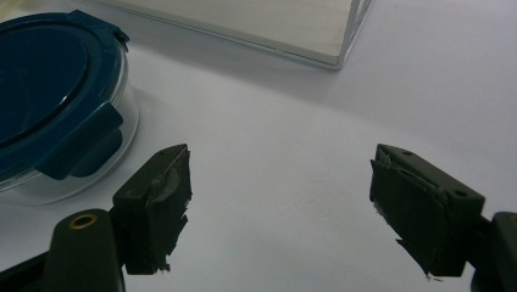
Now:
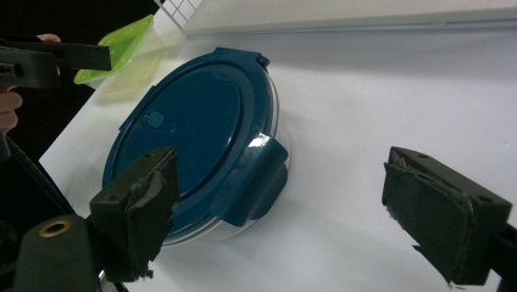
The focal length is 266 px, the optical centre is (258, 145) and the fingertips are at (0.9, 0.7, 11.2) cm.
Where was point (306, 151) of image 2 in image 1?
[154, 129]
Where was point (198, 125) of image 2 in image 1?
[31, 79]
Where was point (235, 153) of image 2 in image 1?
[68, 112]
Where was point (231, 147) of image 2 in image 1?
[65, 106]
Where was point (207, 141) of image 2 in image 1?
[39, 96]
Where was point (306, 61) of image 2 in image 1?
[170, 51]
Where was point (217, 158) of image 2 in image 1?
[47, 113]
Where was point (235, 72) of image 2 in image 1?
[89, 38]
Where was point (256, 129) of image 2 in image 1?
[95, 92]
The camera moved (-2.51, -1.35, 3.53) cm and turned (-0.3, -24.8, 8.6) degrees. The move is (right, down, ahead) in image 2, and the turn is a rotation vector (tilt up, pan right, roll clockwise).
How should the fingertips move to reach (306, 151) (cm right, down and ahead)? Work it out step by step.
Match in image 1: (154, 129)
Lens distortion: small
Without the rotation = (154, 129) rotated by (0.3, 24.8, -8.6) degrees = (272, 135)
Shift in x = 272 - 306 = -34 px
Pixels from centre = 272 - 258 = 14 px
Depth = (focal length * move right - pixels from centre * move ahead) / shift = (266 * (-2.51) - 14 * 3.53) / (-34) = (-667.66 - 49.42) / (-34) = -717.08 / (-34) = 21.1 cm
Right of the camera = (x - centre x) * depth / focal length = (306 - 258) * 21.1 / 266 = 3.8 cm
Down from the camera = (y - centre y) * depth / focal length = (151 - 145) * 21.1 / 266 = 0.5 cm
Offset = (right, down, depth) - fingertips = (3.8, 0.5, 21.1) - (0.9, 0.7, 11.2) = (2.9, -0.2, 9.9) cm
If I closed now, would that point be between the fingertips? no
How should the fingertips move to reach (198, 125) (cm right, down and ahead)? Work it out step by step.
Match in image 1: (31, 79)
Lens distortion: small, but the shift is too small to rely on once the turn is undone
Estimated depth: about 17.2 cm
Right of the camera = (x - centre x) * depth / focal length = (198 - 258) * 17.2 / 266 = -3.9 cm
Down from the camera = (y - centre y) * depth / focal length = (125 - 145) * 17.2 / 266 = -1.3 cm
Offset = (right, down, depth) - fingertips = (-3.9, -1.3, 17.2) - (0.9, 0.7, 11.2) = (-4.8, -2.0, 6.0) cm
If I closed now, would that point be between the fingertips? no
